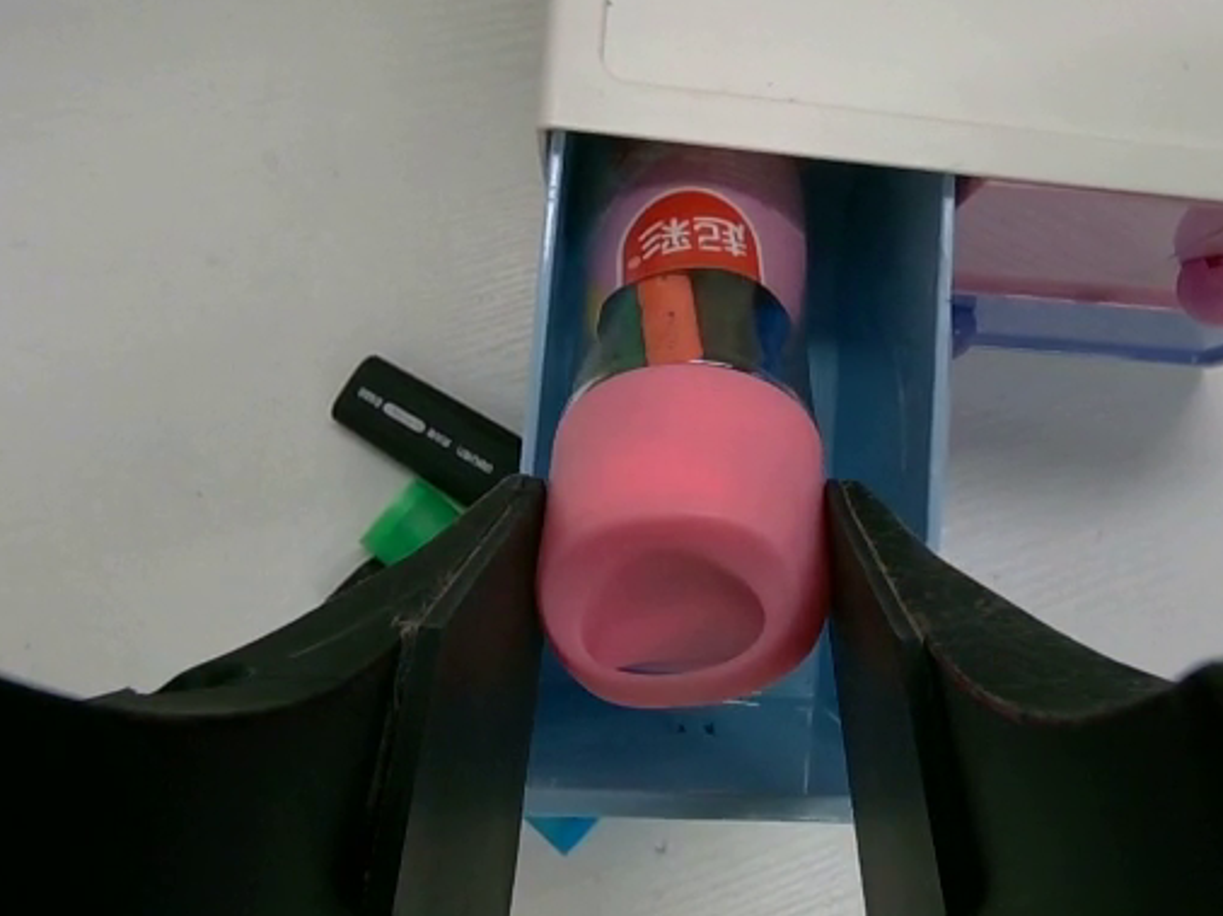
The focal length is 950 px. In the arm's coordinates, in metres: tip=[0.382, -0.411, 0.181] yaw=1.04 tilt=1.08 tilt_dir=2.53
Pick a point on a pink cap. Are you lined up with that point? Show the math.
Pink cap: pixel (685, 552)
Going straight down, the gripper lands at: (692, 498)
Offset right in the image ≈ -0.004 m
Offset up in the image ≈ -0.009 m
Image right, in the arm's axes = (cos(yaw), sin(yaw)) = (cos(1.04), sin(1.04)) = (0.506, 0.862)
Image up, in the arm's axes = (-sin(yaw), cos(yaw)) = (-0.862, 0.506)
Move = offset right × image right + offset up × image up = -0.004 × (0.506, 0.862) + (-0.009) × (-0.862, 0.506) = (0.006, -0.008) m
Goal = tip + move = (0.382, -0.411) + (0.006, -0.008) = (0.388, -0.419) m
Distance to move = √(0.006² + (-0.008)²) = 0.010 m
Lined up (within 0.02 m)? 0.010 < 0.02, so yes
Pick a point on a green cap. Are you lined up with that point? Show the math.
Green cap: pixel (412, 518)
Going straight down, the gripper lands at: (692, 498)
Offset right in the image ≈ -0.069 m
Offset up in the image ≈ 0.005 m (as if seen from straight overhead; perspective puts the point's pixel below the landing spot)
Image right, in the arm's axes = (cos(yaw), sin(yaw)) = (cos(1.04), sin(1.04)) = (0.506, 0.862)
Image up, in the arm's axes = (-sin(yaw), cos(yaw)) = (-0.862, 0.506)
Move = offset right × image right + offset up × image up = -0.069 × (0.506, 0.862) + 0.005 × (-0.862, 0.506) = (-0.039, -0.057) m
Goal = tip + move = (0.382, -0.411) + (-0.039, -0.057) = (0.343, -0.468) m
Distance to move = √((-0.039)² + (-0.057)²) = 0.069 m
Lined up (within 0.02 m)? 0.069 ≥ 0.02, so no
